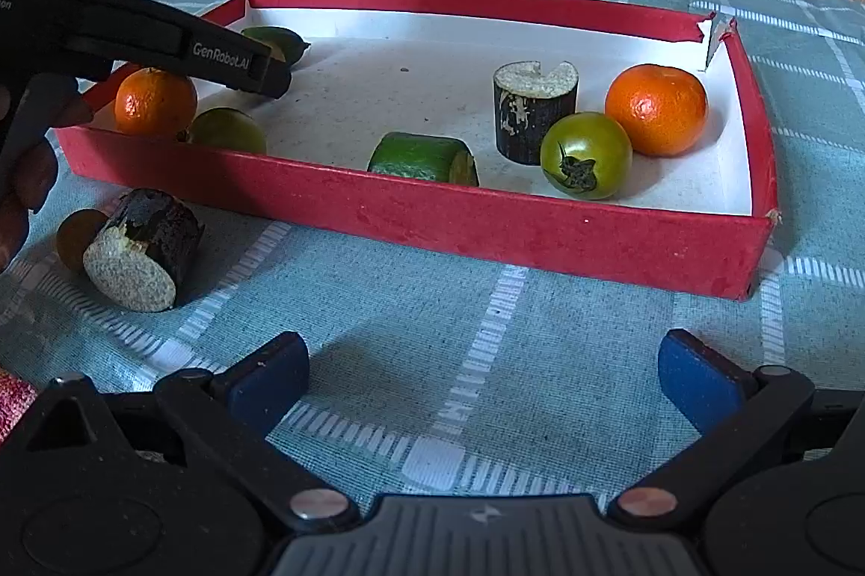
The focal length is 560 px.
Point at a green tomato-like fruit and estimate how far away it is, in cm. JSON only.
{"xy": [584, 156], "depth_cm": 19.4}
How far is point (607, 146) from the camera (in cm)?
19.4
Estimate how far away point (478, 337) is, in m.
0.163
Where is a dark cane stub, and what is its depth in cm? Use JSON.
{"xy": [535, 111], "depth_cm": 21.7}
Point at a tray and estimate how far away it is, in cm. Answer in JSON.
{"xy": [528, 223], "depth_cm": 16.9}
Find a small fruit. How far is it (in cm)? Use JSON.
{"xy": [75, 234], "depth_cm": 16.8}
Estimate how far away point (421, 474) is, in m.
0.127
